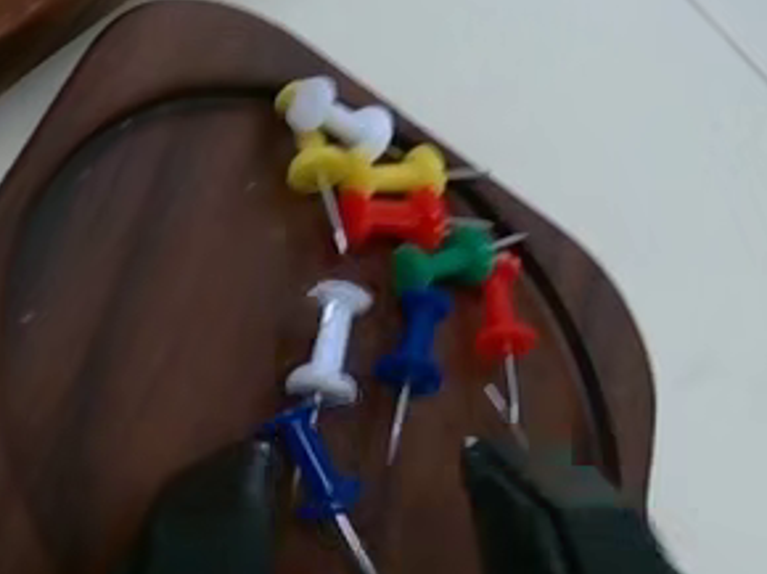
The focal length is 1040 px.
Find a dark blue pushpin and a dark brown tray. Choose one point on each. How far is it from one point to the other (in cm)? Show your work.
Dark blue pushpin: pixel (408, 369), depth ≈ 13.2 cm
Dark brown tray: pixel (112, 329), depth ≈ 11.5 cm
Offset in the image plane ≈ 3.5 cm
Depth offset = 13.2 − 11.5 = 1.7 cm
Total distance = √(offset in the image plane² + depth offset²) = √(3.5² + 1.7²) = 3.9 cm
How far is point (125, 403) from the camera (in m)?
0.112
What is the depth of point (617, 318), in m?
0.165
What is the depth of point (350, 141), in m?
0.140
